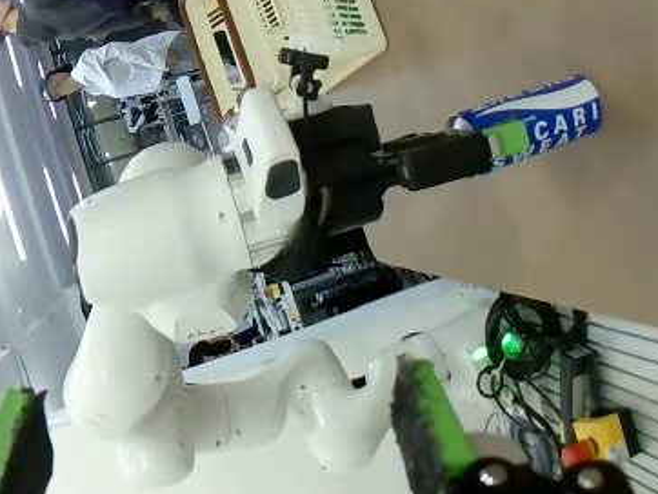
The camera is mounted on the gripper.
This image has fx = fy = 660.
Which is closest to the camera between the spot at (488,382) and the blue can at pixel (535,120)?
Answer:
blue can at pixel (535,120)
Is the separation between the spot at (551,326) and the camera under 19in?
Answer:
No.
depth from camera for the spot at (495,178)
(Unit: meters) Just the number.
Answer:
0.738
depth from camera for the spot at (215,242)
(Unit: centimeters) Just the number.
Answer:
44.2
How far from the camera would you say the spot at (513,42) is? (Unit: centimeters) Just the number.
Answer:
60.6
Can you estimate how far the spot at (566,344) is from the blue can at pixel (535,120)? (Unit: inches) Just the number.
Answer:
20.7
